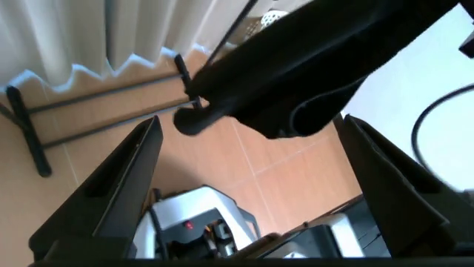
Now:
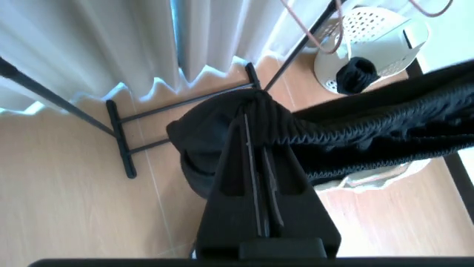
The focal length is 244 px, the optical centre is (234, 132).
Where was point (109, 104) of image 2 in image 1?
[11, 93]
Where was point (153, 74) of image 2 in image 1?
[72, 61]
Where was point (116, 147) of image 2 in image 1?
[24, 142]
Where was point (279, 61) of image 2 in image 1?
[206, 55]
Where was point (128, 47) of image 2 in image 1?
[42, 19]
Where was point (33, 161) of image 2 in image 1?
out of view
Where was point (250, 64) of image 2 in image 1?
[179, 55]
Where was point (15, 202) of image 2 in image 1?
out of view
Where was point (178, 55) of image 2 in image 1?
[103, 36]
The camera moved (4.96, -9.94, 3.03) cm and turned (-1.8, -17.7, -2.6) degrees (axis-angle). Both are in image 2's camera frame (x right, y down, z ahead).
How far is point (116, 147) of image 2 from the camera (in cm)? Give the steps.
In image 1: (24, 142)
Lens distortion: small
With the camera's turn undone = (24, 142) rotated by (1.8, 17.7, 2.6) degrees = (130, 127)
Disparity in y = 127 − 147 = -20 px
Pixels from centre = 127 − 132 = -5 px
Depth = (focal length × move down − pixels from centre × move ahead) / disparity = (244 × (-9.94) − (-5) × 3.03) / (-20) = (-2425.36 − (-15.15)) / (-20) = -2410.21 / (-20) = 120.5 cm
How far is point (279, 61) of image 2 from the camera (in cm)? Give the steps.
In image 1: (206, 55)
Lens distortion: small
With the camera's turn undone = (206, 55) rotated by (1.8, 17.7, 2.6) degrees = (286, 46)
Disparity in y = 46 − 61 = -15 px
Pixels from centre = 46 − 132 = -86 px
Depth = (focal length × move down − pixels from centre × move ahead) / disparity = (244 × (-9.94) − (-86) × 3.03) / (-15) = (-2425.36 − (-260.58)) / (-15) = -2164.78 / (-15) = 144.3 cm
